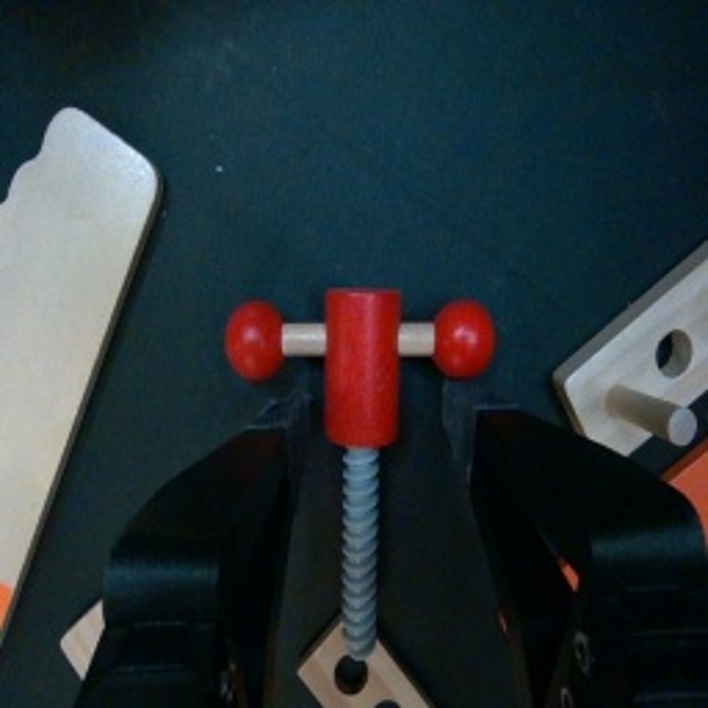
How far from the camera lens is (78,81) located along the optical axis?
141 mm

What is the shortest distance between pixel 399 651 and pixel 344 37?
164 mm

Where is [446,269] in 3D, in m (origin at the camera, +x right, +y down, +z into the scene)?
(0.031, -0.021, 0.148)

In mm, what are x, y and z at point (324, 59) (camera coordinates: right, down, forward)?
(-10, -71, 141)

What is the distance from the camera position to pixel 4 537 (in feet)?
0.488

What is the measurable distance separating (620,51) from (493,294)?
0.072 metres

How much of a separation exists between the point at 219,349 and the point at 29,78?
0.293 feet

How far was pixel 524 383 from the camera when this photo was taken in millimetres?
151

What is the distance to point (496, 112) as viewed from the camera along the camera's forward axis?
14.3 centimetres

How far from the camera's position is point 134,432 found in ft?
0.499

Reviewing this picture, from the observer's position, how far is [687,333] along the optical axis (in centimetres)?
14.4

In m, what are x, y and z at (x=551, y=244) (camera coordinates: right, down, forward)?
(0.066, -0.027, 0.147)

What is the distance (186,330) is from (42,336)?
0.046m

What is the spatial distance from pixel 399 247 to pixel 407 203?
11 mm

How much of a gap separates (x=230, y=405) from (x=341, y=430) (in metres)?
0.044

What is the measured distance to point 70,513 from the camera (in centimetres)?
15.5

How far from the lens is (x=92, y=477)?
153 millimetres

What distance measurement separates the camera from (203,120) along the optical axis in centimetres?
14.2
